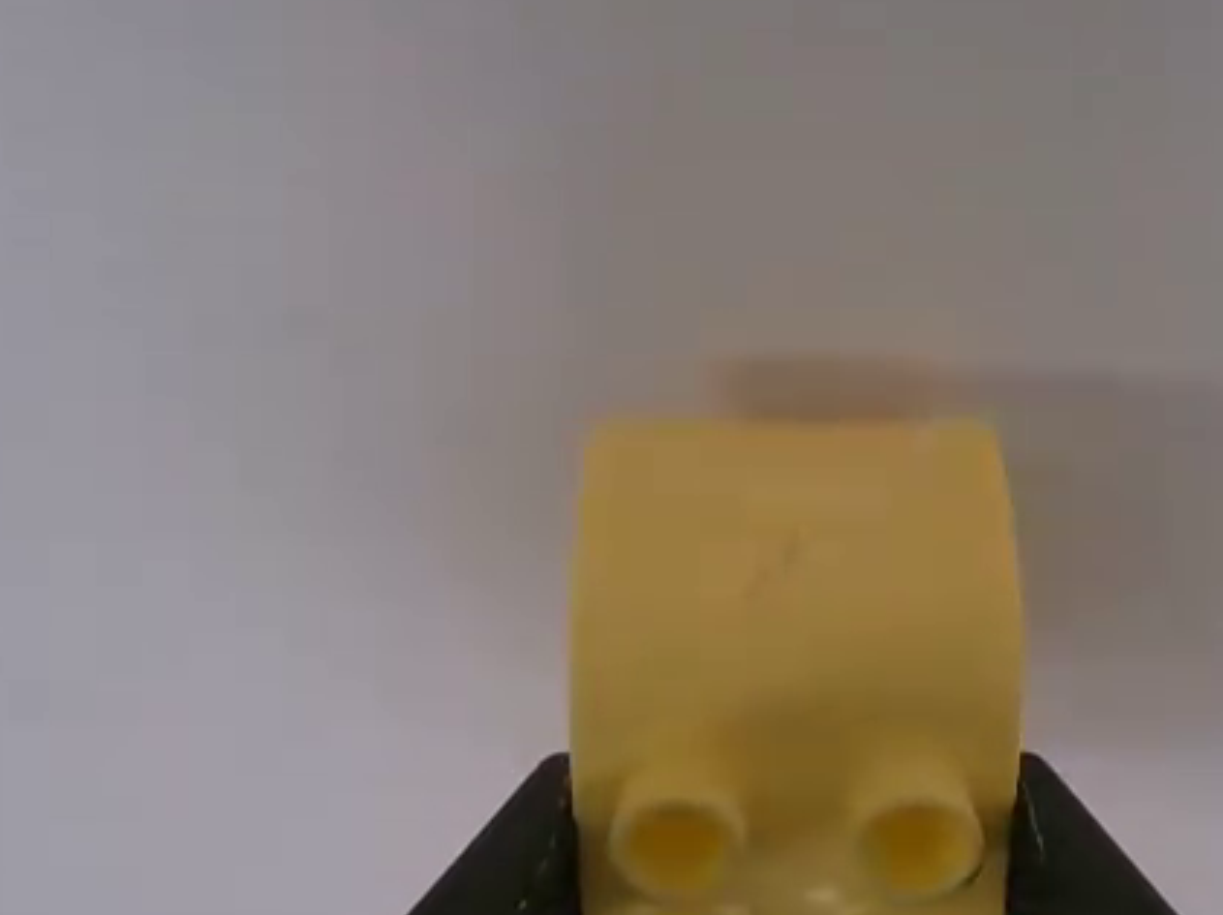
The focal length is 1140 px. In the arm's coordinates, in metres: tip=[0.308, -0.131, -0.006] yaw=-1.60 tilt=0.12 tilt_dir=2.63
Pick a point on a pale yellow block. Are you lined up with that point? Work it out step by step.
Pale yellow block: at (794, 591)
Going straight down, the gripper lands at: (777, 823)
Error right in the picture: about 0.001 m
Error up in the picture: about 0.026 m
Picture right, in the arm's axes = (cos(yaw), sin(yaw)) = (cos(-1.60), sin(-1.60)) = (-0.029, -1.000)
Picture up, in the arm's axes = (-sin(yaw), cos(yaw)) = (1.000, -0.029)
Move = error right * picture right + error up * picture up = 0.001 * (-0.029, -1.000) + 0.026 * (1.000, -0.029) = (0.026, -0.002) m
New position = tip + move = (0.308, -0.131) + (0.026, -0.002) = (0.334, -0.133) m
Distance to move = sqrt(0.026^2 + (-0.002)^2) = 0.026 m
Lined up (within 0.02 m)? 0.026 >= 0.02, so no
